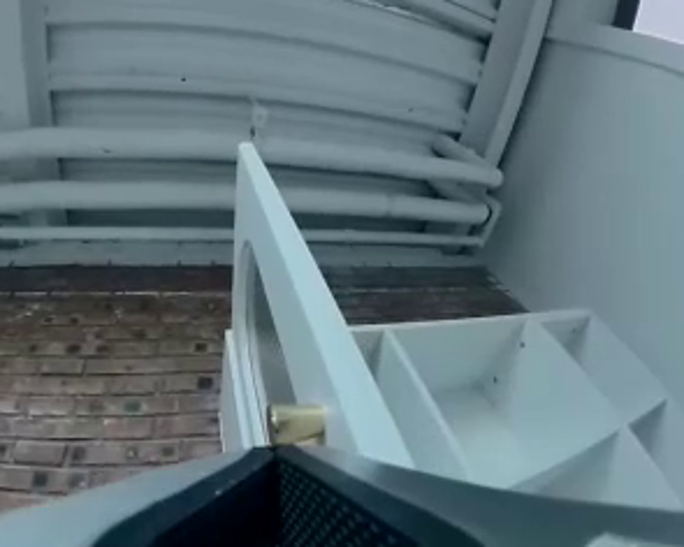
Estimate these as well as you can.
### Tell me the distance from the viewpoint to pixel (365, 68).
(A) 0.392 metres (B) 0.718 metres (C) 1.316 metres
(C)

### Estimate the camera's range to pixel (249, 54).
(A) 2.355 metres (B) 1.123 metres (C) 0.536 metres
(B)

### Which sits further from the lens, pixel (24, 256) or pixel (395, 334)?
(A) pixel (395, 334) (B) pixel (24, 256)
(B)

### From where this photo was taken, how far away is pixel (33, 290)?
(A) 0.807 metres (B) 1.296 metres (C) 0.502 metres
(A)

### What depth would a depth sensor at the camera report for pixel (133, 168)?
(A) 1.042 metres (B) 2.139 metres
(A)

